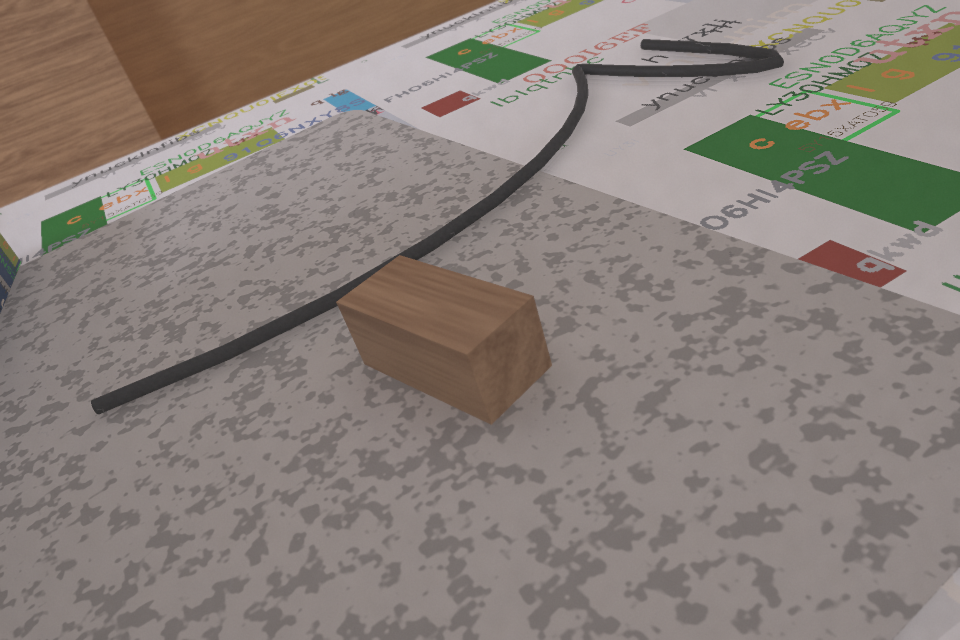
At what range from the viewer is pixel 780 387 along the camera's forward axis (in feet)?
0.569

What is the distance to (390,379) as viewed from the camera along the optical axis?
21.4 centimetres

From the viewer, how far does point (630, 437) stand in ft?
0.568

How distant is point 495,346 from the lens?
7.16 inches

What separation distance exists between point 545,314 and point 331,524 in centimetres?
8.5

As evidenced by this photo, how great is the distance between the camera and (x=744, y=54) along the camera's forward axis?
1.086 ft

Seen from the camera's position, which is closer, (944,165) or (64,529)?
(64,529)

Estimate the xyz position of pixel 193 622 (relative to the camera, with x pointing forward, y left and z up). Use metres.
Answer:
(0.163, 0.062, -0.066)

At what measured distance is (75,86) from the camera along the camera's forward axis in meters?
2.140

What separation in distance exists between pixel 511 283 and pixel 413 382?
51 millimetres

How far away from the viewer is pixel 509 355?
0.187 meters

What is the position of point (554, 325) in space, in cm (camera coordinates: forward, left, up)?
(21.4, -2.1, -0.2)

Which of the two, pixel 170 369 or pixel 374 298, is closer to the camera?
pixel 374 298

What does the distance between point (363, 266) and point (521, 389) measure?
101mm

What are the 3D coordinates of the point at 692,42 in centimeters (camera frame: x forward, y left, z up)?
(35.2, -9.9, 13.0)

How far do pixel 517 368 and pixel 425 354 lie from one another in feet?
0.077

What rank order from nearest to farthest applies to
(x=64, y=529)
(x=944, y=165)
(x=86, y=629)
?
(x=86, y=629), (x=64, y=529), (x=944, y=165)

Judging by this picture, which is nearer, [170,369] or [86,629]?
[86,629]

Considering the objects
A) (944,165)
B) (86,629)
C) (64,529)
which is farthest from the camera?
(944,165)

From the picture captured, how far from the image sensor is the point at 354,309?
20.4 centimetres

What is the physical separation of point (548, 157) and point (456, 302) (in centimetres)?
12.4

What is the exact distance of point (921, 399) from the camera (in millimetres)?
160

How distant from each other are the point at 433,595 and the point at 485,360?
2.16 inches
